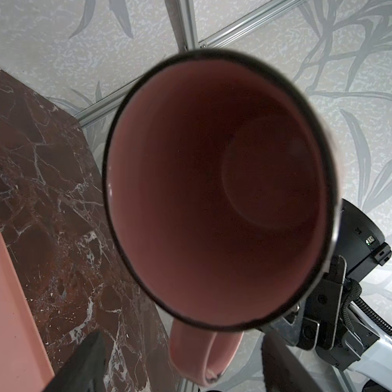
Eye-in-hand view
Give the range difference of pixel (58, 121) relative to pixel (334, 316).
42.5 centimetres
Pixel (354, 317) and the handle located at (204, 354): which is further from the camera?
pixel (354, 317)
Find which of pixel (21, 3) and pixel (44, 291) lies farther from the camera.
pixel (21, 3)
Please tell me the depth of pixel (372, 44) as seen from the camera.
74.3 centimetres
Q: distance between the handle located at (204, 354) and pixel (58, 121)?
65.1 centimetres
What's the straight distance from pixel (345, 253) over to pixel (21, 3)?
59.6 centimetres
So how far away from us is pixel (345, 253) in this picture?
25.5 centimetres
